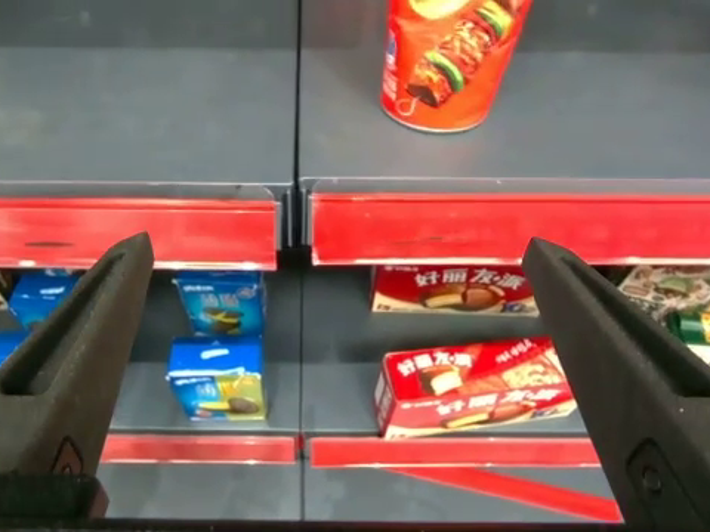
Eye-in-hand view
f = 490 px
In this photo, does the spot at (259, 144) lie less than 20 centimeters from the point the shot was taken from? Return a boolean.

false

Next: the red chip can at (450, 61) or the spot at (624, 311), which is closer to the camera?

The spot at (624, 311) is nearer the lens.

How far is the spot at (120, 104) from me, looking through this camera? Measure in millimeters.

287 millimeters, roughly.

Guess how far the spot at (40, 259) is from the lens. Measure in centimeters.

I'd estimate 25.4 centimeters.

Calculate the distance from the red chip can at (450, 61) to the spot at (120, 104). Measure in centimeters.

Approximately 19.7 centimeters.

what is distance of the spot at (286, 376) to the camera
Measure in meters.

Roughly 0.609 meters from the viewpoint.

